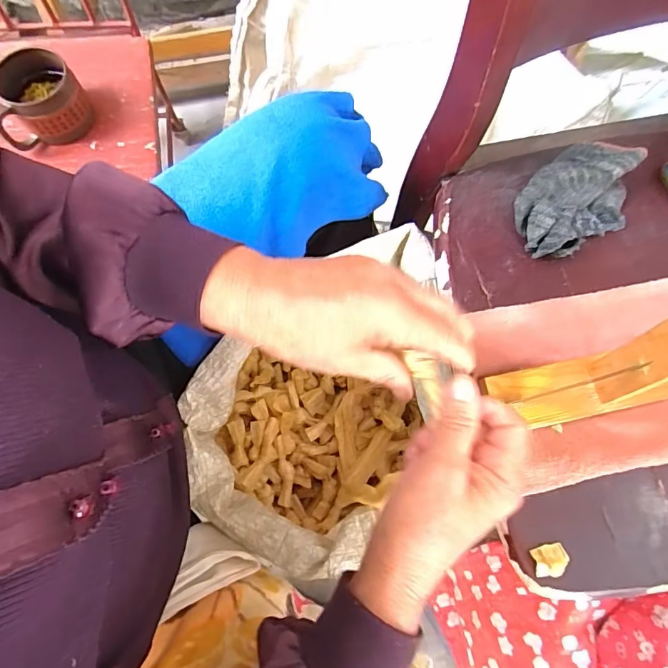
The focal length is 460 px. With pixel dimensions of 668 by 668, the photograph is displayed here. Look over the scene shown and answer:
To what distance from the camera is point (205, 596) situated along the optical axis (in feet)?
1.167

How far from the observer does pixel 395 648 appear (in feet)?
0.773

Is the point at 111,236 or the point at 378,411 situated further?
the point at 378,411

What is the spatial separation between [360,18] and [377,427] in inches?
25.94

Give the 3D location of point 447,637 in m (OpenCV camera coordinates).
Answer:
(0.177, 0.472, 0.709)

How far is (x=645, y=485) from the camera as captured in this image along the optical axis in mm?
358

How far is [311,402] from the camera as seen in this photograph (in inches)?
21.34

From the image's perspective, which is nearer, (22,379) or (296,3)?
(22,379)

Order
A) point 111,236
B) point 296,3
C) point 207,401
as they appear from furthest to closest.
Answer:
1. point 296,3
2. point 207,401
3. point 111,236

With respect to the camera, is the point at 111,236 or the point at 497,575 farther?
the point at 497,575

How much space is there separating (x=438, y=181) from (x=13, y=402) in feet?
1.372

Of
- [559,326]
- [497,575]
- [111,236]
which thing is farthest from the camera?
[497,575]

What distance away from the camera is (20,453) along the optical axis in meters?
0.178

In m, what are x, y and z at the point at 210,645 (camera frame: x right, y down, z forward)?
(-0.090, 0.227, 0.333)

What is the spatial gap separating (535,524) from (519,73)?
2.279 ft

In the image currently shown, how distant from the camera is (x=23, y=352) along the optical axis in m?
0.193

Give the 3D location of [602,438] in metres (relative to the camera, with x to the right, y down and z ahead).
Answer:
(0.213, 0.083, 0.361)

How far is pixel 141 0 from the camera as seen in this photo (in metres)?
1.014

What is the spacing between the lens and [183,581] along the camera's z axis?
35.8 cm

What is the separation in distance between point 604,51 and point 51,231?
3.916ft

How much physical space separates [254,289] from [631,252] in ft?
1.228

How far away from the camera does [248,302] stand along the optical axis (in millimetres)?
245

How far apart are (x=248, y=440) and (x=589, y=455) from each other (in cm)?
33.8
